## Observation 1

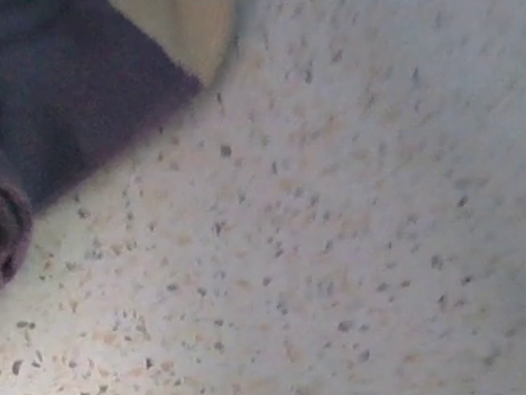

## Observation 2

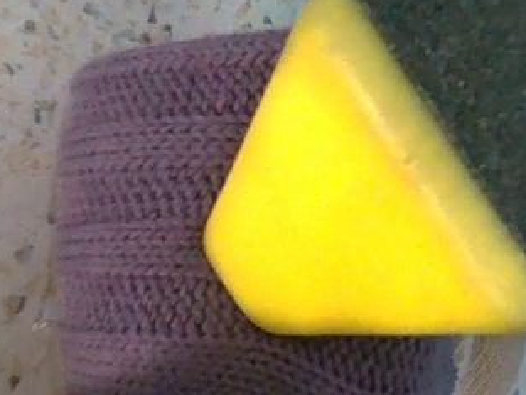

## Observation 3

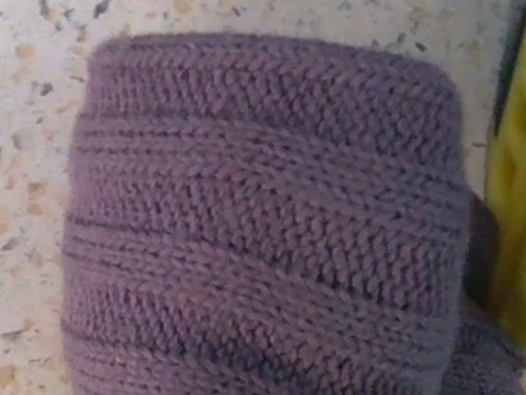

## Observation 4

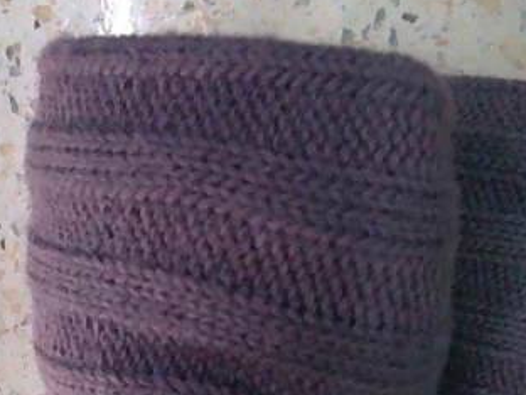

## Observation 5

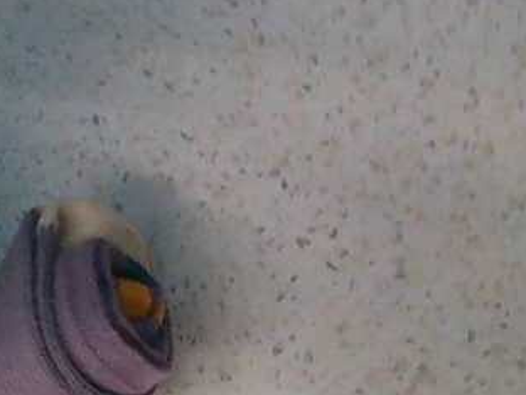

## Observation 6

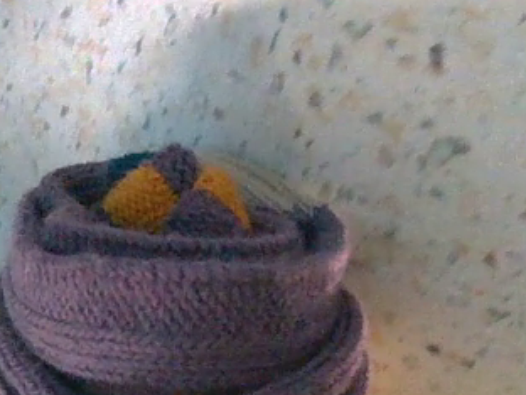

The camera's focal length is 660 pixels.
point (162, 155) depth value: 9.6cm
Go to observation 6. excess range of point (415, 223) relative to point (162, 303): 2.7cm
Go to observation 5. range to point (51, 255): 17.5cm
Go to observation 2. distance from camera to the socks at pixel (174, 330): 8.0cm
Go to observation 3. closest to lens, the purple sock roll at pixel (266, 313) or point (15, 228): The purple sock roll at pixel (266, 313)
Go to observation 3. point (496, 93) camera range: 14.0cm
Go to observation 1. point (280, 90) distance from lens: 21.1cm
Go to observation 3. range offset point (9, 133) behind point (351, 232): 4.0cm
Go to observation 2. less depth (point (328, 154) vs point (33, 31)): Point (328, 154)
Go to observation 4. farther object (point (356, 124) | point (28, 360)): Point (28, 360)
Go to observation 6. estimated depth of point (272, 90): 10.9cm
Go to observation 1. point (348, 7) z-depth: 22.4cm
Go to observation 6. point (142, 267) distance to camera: 6.9cm
